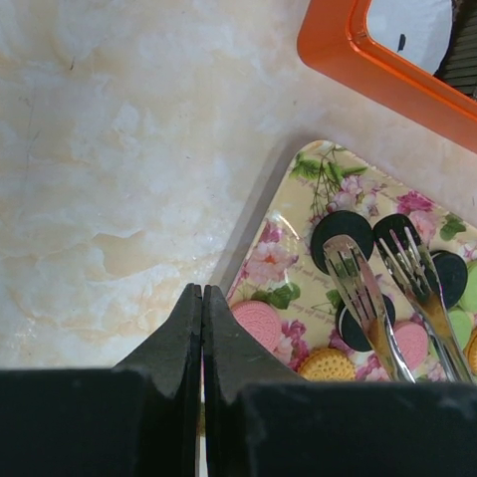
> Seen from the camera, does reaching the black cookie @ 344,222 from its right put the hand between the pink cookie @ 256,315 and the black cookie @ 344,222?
no
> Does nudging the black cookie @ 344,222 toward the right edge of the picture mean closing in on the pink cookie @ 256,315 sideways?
no
